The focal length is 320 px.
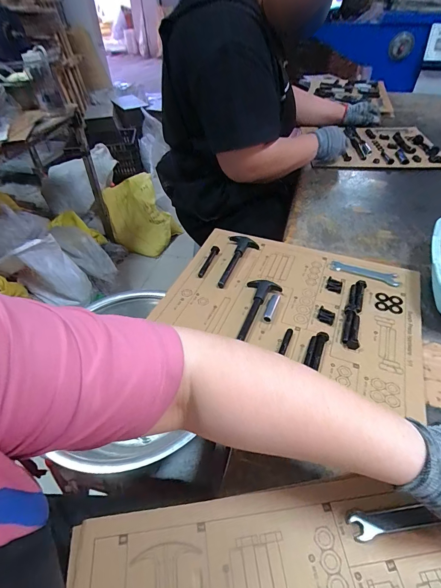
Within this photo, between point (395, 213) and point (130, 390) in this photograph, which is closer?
point (130, 390)

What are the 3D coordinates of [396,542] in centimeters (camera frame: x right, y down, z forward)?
(15.2, 21.4, 27.9)

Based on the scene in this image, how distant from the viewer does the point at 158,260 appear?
183.6 centimetres

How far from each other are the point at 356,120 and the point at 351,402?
113.8 centimetres

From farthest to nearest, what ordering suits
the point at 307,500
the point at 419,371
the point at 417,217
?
the point at 417,217
the point at 419,371
the point at 307,500

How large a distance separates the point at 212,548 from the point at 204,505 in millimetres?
32

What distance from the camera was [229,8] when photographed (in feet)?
2.073

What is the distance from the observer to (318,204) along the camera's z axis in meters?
0.749

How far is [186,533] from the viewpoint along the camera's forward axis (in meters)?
0.285

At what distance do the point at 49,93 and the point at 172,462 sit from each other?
5.185 feet

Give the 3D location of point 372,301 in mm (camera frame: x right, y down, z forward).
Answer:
(240, 12, 509)

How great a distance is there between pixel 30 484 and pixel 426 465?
0.875 feet

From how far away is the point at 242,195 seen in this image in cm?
85.3

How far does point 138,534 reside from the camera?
0.932 ft

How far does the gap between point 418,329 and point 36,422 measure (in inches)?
19.26

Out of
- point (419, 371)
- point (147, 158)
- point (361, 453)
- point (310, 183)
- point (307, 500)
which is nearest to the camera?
point (361, 453)

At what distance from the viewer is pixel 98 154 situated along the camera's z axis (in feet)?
7.957

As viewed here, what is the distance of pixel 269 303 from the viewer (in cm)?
50.1

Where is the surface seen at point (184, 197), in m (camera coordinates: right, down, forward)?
(-0.107, -0.289, 0.970)

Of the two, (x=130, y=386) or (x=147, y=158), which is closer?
(x=130, y=386)

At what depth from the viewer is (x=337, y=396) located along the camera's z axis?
24.1 cm

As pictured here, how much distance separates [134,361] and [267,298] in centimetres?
33.2

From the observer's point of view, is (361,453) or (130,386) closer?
(130,386)
